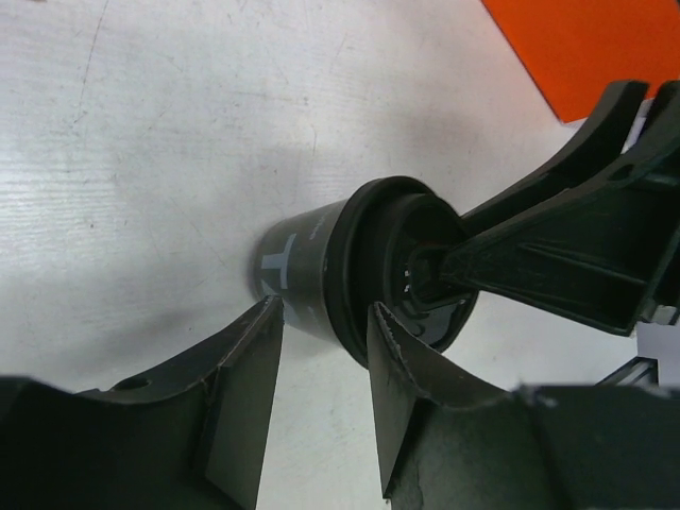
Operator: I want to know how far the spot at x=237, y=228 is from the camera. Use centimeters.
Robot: 24.3 centimeters
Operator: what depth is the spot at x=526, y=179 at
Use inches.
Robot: 8.4 inches
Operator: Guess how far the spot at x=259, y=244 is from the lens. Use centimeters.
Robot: 25.1 centimeters
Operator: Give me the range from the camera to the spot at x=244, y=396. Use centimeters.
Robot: 9.4 centimeters
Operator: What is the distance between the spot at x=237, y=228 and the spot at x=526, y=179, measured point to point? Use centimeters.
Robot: 15.9 centimeters
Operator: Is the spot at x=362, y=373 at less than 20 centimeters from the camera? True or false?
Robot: false
